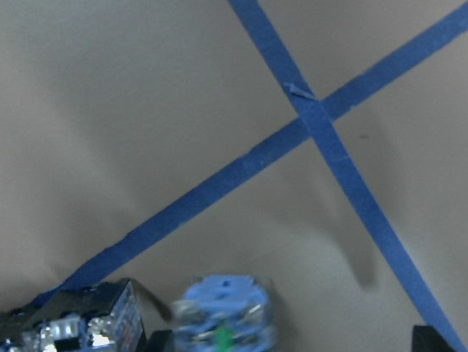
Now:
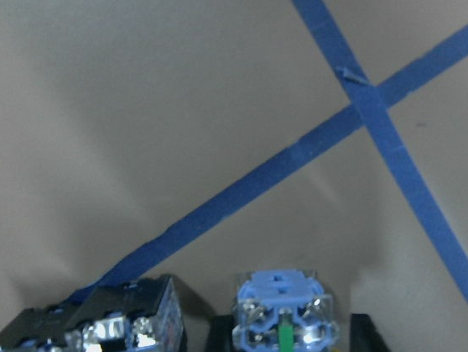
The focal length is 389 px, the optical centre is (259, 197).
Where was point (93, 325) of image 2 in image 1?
[49, 325]
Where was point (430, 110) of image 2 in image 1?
[372, 123]
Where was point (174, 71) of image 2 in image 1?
[131, 87]
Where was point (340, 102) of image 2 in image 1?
[288, 115]
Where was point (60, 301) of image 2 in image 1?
[24, 305]
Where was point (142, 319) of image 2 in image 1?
[96, 320]
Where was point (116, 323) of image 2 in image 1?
[70, 323]
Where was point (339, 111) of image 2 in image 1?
[287, 124]
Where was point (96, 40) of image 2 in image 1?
[56, 58]
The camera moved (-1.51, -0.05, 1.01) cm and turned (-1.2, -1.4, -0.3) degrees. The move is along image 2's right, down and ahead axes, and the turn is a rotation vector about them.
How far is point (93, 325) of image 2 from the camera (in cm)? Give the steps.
Match in image 1: (49, 325)
Lens distortion: small
With the camera's turn undone = (49, 325) rotated by (1.2, 1.4, 0.3) degrees = (62, 313)
Disparity in x = 62 - 93 = -31 px
Pixels from centre = 62 - 259 = -197 px
Depth = (focal length · move right - pixels from centre · move ahead) / disparity = (389 · (-1.51) - (-197) · 1.01) / (-31) = (-587.39 - (-198.97)) / (-31) = -388.42 / (-31) = 12.5 cm
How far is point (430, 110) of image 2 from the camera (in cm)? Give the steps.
Match in image 1: (372, 123)
Lens distortion: small
With the camera's turn undone = (372, 123) rotated by (1.2, 1.4, 0.3) degrees = (383, 115)
Disparity in x = 383 - 430 = -47 px
Pixels from centre = 383 - 259 = 124 px
Depth = (focal length · move right - pixels from centre · move ahead) / disparity = (389 · (-1.51) - 124 · 1.01) / (-47) = (-587.39 - 125.24) / (-47) = -712.63 / (-47) = 15.2 cm
